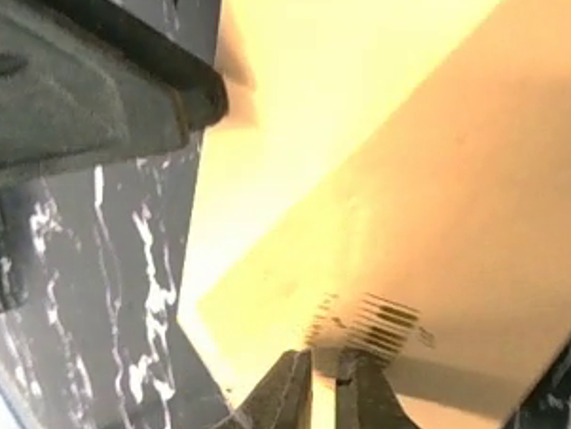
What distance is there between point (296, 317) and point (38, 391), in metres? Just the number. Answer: 0.414
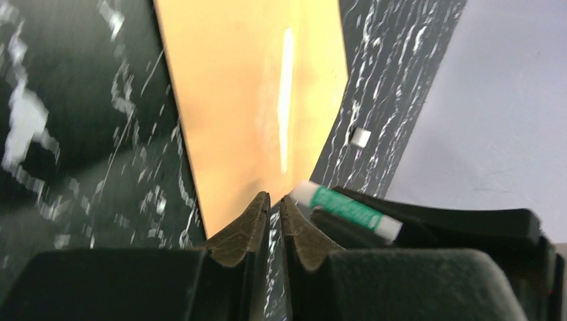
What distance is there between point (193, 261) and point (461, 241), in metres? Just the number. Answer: 0.187
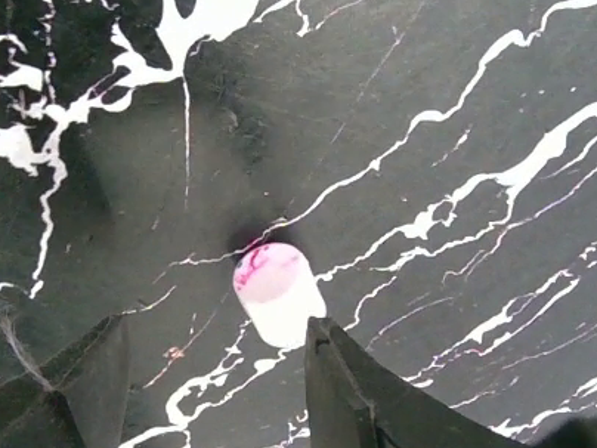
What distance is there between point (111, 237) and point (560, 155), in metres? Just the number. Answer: 0.120
